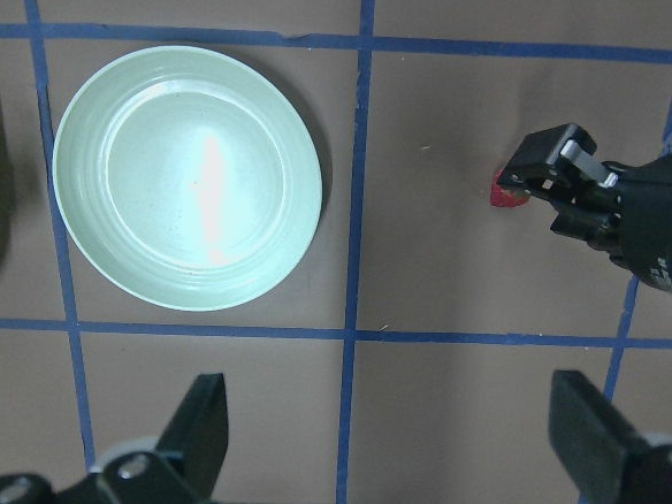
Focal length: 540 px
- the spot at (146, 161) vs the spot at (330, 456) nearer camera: spot at (146, 161)
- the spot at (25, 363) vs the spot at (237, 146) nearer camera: spot at (237, 146)
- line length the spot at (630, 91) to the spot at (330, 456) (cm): 41
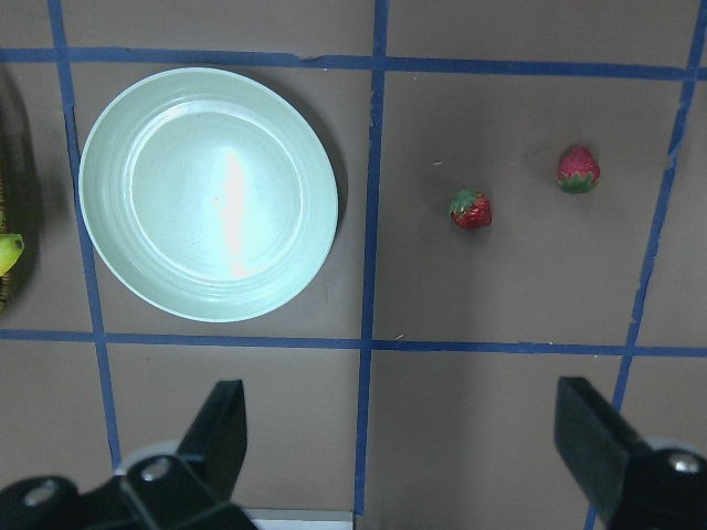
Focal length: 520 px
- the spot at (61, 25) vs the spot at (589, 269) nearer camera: spot at (61, 25)
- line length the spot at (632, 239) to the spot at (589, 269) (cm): 4
